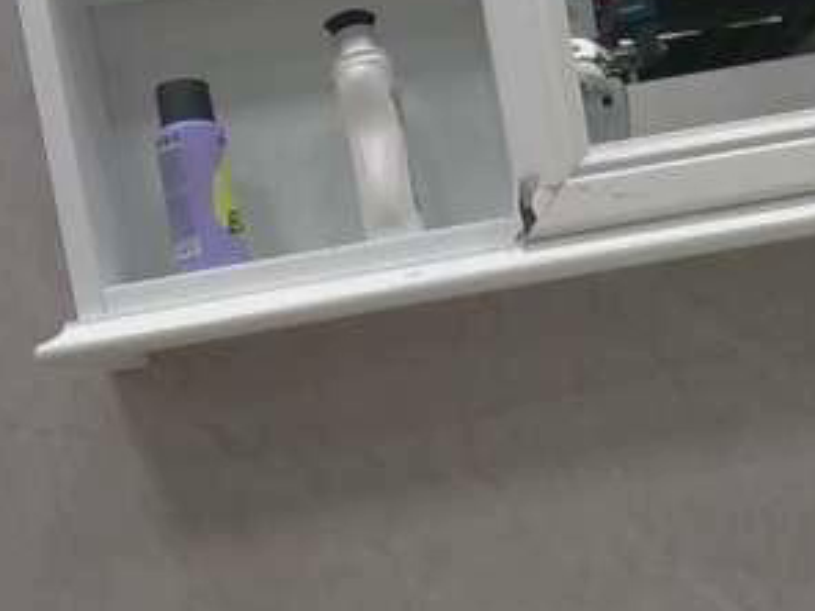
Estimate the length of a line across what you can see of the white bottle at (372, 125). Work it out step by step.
Actual span ~ 14.0 cm
Edge pixels: (351, 13), (393, 232)
Span in pixels = sqrt((393 - 351)**2 + (232 - 13)**2) = 223 px
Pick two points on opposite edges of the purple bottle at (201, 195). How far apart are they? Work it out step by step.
Actual span ~ 11.7 cm
Edge pixels: (183, 78), (213, 265)
Span in pixels = sqrt((213 - 183)**2 + (265 - 78)**2) = 189 px
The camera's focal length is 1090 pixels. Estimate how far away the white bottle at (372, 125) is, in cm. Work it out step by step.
Depth = focal length * actual span / span in pixels = 1090 * 14.0 / 223 = 68.4 cm
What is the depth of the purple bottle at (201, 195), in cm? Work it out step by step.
Depth = focal length * actual span / span in pixels = 1090 * 11.7 / 189 = 67.5 cm
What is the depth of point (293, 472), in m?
0.76
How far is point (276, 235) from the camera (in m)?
0.75
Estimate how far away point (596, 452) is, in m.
0.77
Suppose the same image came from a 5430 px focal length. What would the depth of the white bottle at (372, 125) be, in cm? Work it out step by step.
Depth = focal length * actual span / span in pixels = 5430 * 14.0 / 223 = 340.9 cm
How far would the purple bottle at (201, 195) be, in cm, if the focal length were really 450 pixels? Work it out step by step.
Depth = focal length * actual span / span in pixels = 450 * 11.7 / 189 = 27.9 cm
